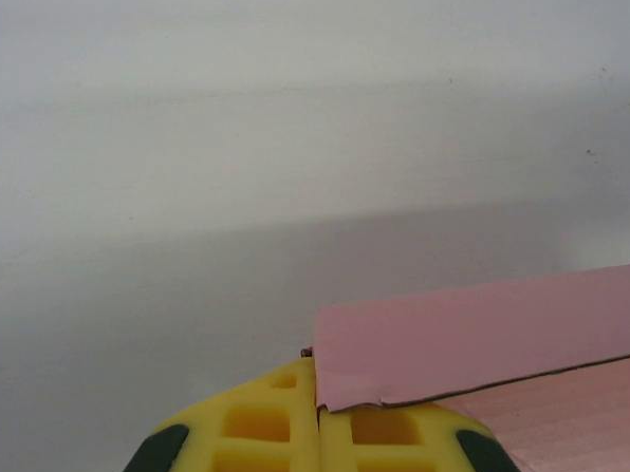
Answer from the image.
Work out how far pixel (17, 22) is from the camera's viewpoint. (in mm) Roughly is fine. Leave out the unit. 270
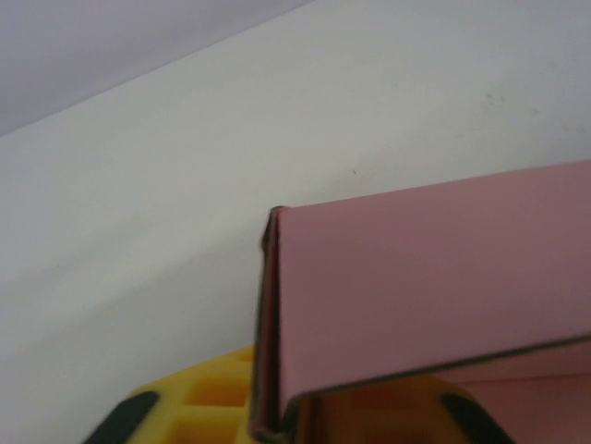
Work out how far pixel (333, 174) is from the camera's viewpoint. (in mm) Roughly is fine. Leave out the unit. 217
